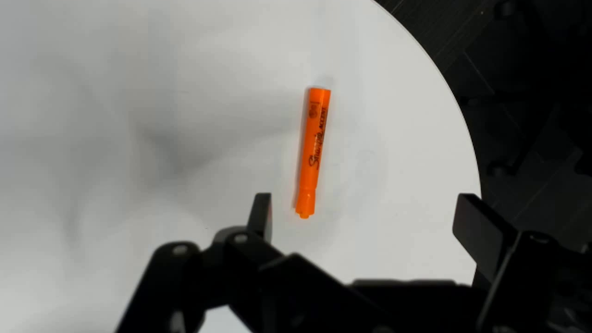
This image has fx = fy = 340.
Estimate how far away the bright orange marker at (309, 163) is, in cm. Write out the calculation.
Physical size ≈ 12.1 cm
Edges: (302, 217), (320, 88)
Size in the image = √((320 − 302)² + (217 − 88)²) = 130 px
Distance from the camera = focal length × physical size ÷ size in the image = 340 × 12.1 ÷ 130 = 31.6 cm
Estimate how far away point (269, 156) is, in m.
0.307
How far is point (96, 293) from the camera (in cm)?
29.6
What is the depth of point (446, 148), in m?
0.360
